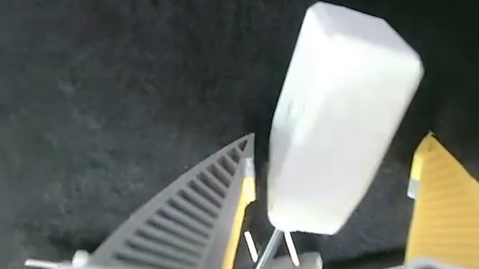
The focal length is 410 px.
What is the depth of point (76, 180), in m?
0.137
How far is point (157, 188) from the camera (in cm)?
13.4
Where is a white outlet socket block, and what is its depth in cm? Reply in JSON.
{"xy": [354, 75], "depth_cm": 8.1}
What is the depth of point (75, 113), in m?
0.127
